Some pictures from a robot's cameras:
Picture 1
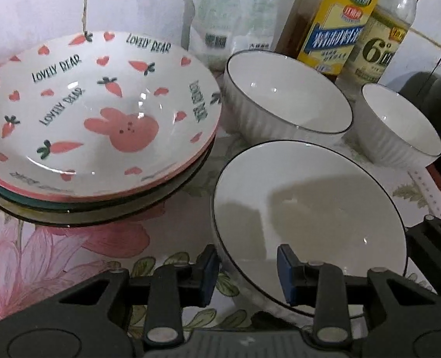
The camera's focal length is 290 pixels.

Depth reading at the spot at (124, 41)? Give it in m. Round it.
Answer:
around 0.26 m
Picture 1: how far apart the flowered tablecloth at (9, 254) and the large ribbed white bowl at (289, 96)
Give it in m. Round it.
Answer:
around 0.28 m
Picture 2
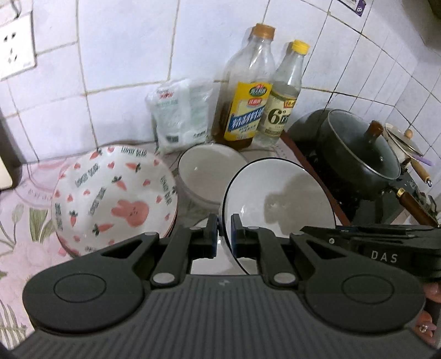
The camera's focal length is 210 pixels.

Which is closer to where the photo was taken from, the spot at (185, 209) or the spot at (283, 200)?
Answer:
the spot at (283, 200)
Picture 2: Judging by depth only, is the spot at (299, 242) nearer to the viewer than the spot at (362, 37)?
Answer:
yes
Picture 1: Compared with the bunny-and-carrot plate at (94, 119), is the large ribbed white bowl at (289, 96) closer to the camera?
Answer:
no
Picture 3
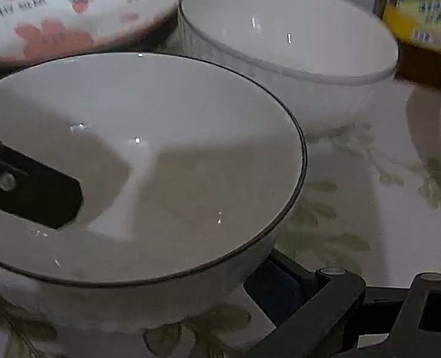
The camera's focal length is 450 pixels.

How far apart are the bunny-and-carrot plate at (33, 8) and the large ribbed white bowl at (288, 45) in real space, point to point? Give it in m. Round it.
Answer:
around 0.18 m
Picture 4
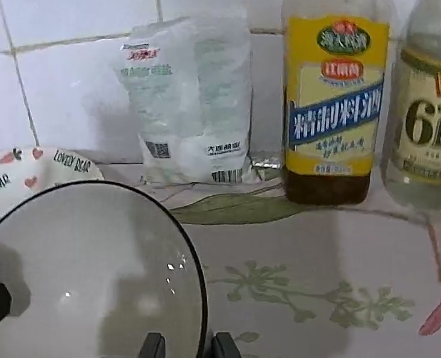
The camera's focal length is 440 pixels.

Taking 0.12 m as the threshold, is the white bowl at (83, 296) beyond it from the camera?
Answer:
yes
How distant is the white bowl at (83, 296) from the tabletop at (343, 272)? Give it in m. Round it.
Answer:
around 0.21 m
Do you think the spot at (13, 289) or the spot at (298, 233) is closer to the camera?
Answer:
the spot at (13, 289)
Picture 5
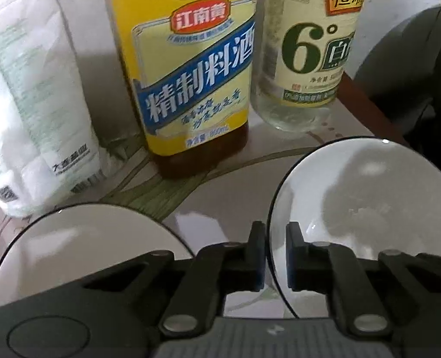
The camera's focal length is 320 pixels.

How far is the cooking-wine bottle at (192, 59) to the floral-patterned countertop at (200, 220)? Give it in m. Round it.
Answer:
around 0.11 m
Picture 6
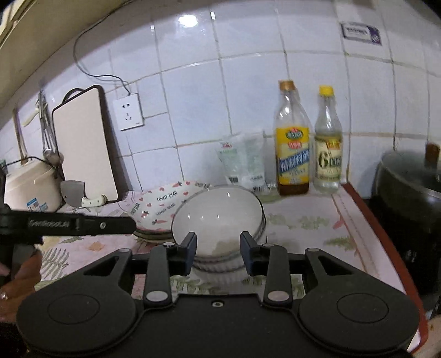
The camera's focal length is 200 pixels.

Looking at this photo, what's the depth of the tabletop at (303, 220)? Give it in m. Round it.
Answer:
around 0.38 m
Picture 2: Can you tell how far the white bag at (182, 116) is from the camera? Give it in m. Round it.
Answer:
around 0.35 m
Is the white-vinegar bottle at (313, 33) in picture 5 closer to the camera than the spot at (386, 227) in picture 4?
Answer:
yes
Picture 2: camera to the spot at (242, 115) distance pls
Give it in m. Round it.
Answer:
around 0.38 m
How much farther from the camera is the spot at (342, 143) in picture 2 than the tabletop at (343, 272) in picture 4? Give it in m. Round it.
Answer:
0.07 m
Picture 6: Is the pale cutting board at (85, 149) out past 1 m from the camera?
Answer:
no
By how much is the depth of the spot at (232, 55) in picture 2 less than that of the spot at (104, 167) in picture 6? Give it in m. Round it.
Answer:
0.22 m
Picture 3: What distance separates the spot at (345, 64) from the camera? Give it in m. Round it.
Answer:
around 0.25 m
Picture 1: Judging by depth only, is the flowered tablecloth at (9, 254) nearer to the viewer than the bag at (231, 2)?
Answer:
yes
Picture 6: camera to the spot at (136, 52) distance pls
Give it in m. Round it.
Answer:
around 0.42 m
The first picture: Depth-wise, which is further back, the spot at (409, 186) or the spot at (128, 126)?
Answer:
the spot at (409, 186)
